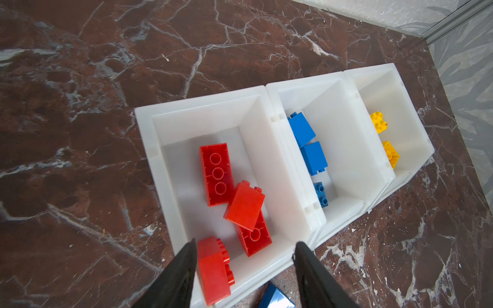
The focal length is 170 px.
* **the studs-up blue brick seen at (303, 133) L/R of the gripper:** Right.
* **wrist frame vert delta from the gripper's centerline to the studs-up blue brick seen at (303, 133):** 0.003 meters up.
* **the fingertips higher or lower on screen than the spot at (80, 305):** Higher.
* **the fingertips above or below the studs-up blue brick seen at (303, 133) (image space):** Below.
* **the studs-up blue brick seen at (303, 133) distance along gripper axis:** 0.162 meters.
